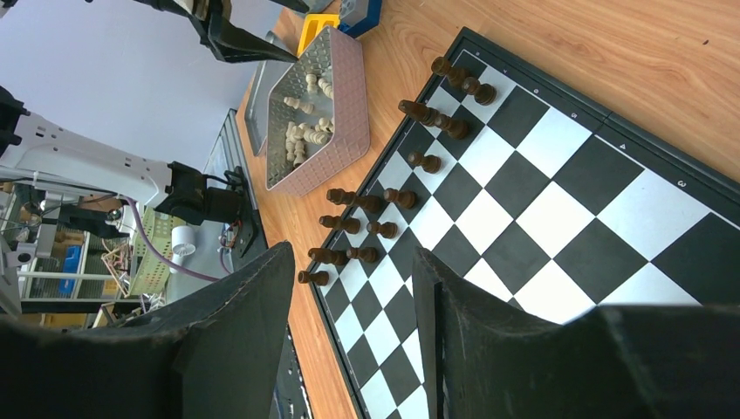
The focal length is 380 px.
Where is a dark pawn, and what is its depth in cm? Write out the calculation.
Location: (430, 161)
Opposite edges: (408, 156), (440, 167)
Apparent size = √((440 − 408)² + (167 − 156)²) = 34 px
Real size ≈ 2.8 cm
Depth = focal length × real size ÷ apparent size = 380 × 2.8 ÷ 34 = 31.3 cm
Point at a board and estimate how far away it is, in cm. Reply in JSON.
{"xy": [569, 213], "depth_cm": 22.9}
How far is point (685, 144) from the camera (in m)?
0.206
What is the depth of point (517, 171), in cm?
26.1
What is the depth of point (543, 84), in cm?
25.7
